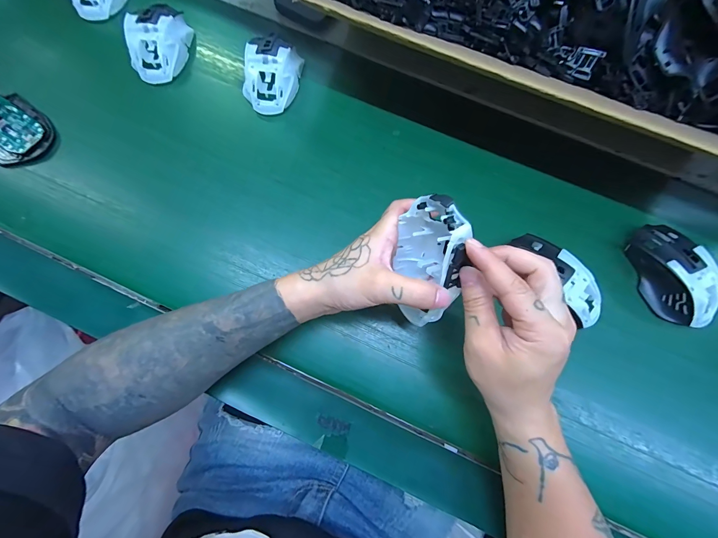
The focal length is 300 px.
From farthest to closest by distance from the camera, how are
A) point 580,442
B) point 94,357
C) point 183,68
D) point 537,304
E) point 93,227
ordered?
point 183,68 → point 93,227 → point 580,442 → point 94,357 → point 537,304

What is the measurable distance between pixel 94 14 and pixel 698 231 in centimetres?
84.5

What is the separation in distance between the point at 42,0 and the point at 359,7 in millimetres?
455

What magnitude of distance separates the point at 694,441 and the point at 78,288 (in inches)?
25.70

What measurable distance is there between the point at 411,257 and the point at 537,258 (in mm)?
105

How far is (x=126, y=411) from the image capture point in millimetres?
234

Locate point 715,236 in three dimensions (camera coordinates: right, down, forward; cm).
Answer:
(45.2, -4.1, 38.4)

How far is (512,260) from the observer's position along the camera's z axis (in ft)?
0.725

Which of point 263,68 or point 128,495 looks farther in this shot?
point 128,495

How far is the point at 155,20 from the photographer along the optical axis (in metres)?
0.381

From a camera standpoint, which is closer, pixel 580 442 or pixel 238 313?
pixel 238 313

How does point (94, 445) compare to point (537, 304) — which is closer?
point (537, 304)

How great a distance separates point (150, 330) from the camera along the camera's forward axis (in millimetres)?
249

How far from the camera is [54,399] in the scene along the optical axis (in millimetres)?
227

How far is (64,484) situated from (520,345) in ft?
1.065

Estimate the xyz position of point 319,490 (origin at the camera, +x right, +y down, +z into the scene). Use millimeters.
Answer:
(-50, 276, 378)

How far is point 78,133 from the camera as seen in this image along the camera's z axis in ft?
1.201

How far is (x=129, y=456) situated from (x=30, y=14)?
2.028 ft

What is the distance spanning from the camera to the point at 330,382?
309 mm

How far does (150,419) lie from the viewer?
259 millimetres

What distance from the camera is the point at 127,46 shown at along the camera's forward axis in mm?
374

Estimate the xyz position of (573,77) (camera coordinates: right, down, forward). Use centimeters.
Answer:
(23.4, -20.9, 32.9)

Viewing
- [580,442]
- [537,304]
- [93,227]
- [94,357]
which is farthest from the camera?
[93,227]
